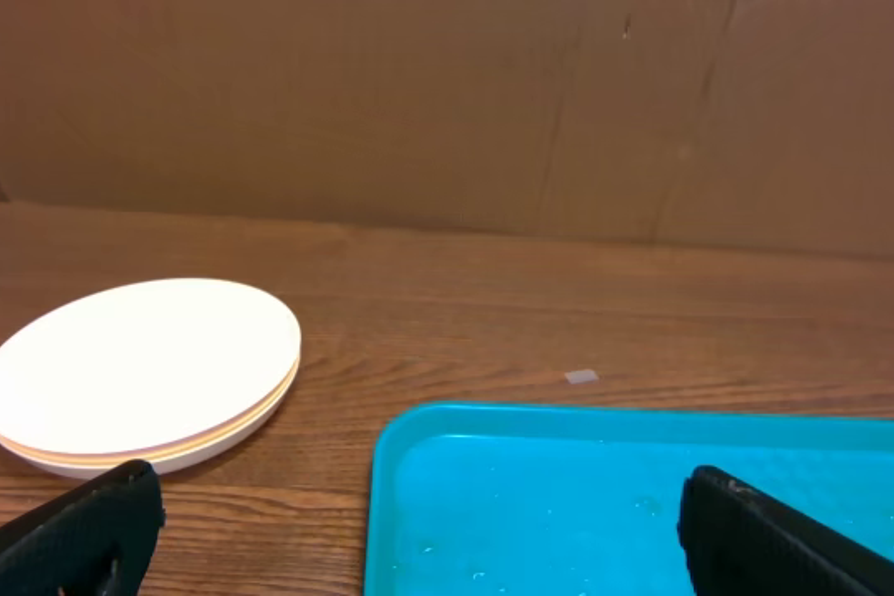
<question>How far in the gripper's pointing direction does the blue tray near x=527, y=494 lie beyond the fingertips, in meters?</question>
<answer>~0.152 meters.</answer>
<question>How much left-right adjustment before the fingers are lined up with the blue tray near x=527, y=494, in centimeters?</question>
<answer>6.0 centimeters to the right.</answer>
